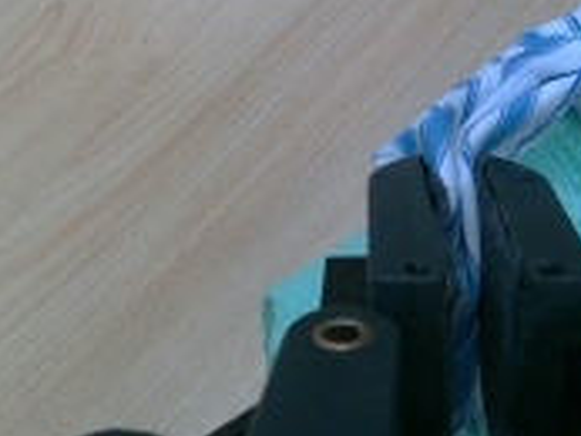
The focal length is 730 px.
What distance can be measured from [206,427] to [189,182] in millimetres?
69

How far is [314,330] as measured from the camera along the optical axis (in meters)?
0.072

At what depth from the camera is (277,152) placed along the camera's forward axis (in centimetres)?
21.4

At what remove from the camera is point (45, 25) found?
0.253m

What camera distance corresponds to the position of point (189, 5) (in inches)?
9.57

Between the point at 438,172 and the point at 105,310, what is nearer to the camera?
the point at 438,172

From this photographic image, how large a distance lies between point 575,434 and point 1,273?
0.598 ft

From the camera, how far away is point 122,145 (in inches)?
8.92

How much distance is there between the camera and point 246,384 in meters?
0.190

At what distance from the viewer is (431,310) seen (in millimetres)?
75

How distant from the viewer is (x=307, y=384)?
0.065 metres

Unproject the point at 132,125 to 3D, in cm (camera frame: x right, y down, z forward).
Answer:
(-4.7, -2.8, 22.9)

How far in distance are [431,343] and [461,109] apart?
3.5 centimetres

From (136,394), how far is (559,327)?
0.144m

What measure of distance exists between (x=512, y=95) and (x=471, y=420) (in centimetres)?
4.2

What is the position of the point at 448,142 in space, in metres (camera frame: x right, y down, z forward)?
(0.021, -0.010, 0.095)

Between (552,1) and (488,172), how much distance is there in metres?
0.147

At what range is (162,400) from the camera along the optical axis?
19.3cm

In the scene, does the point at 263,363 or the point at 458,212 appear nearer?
the point at 458,212

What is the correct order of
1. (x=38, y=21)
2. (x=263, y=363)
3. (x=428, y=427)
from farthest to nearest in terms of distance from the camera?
(x=38, y=21) > (x=263, y=363) > (x=428, y=427)

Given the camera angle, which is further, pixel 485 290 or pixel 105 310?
pixel 105 310

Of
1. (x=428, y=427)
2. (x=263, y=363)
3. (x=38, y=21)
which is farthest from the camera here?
(x=38, y=21)

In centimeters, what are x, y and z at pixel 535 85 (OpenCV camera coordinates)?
(3.2, -1.7, 9.1)
